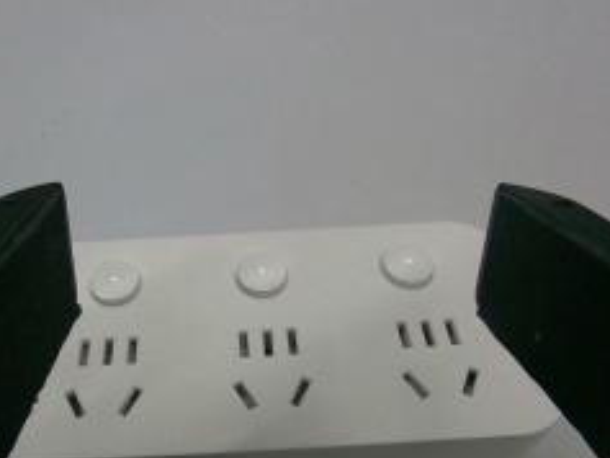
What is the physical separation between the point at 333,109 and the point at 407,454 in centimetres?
17.2

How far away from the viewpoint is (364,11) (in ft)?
1.100

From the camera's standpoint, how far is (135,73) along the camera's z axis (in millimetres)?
287

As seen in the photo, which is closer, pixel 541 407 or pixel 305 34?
pixel 541 407

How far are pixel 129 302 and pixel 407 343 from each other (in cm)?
7.7

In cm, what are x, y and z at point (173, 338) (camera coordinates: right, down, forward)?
(-3.6, 3.0, 14.8)

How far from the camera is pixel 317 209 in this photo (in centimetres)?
22.5

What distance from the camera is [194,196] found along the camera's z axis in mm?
228

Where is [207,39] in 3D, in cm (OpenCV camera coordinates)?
(-5.5, -10.6, 31.1)

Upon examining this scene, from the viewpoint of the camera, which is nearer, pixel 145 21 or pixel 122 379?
pixel 122 379

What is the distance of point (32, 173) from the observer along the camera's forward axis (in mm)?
233

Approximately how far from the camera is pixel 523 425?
0.457 ft

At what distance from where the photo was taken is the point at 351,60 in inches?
11.80

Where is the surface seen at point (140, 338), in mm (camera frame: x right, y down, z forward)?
(-45, 30, 147)

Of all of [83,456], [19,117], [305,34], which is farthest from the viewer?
[305,34]

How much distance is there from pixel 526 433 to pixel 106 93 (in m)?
0.235

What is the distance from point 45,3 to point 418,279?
0.306 metres

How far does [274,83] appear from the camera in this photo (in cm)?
28.4

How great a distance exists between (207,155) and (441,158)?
0.332 ft

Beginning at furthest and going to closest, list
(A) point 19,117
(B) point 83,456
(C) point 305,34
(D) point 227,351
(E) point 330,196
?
(C) point 305,34 > (A) point 19,117 > (E) point 330,196 > (D) point 227,351 > (B) point 83,456

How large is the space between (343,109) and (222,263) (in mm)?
131

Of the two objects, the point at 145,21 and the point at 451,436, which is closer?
the point at 451,436

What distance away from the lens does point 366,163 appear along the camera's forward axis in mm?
245
